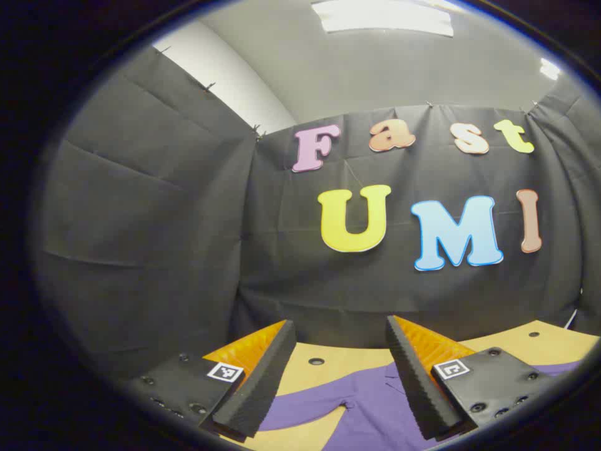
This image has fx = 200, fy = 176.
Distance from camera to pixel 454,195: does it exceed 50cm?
yes

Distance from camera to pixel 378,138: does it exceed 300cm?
no

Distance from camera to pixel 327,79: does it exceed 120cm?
yes

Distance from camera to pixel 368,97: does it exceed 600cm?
no

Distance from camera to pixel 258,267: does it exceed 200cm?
no

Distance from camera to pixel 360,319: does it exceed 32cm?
yes

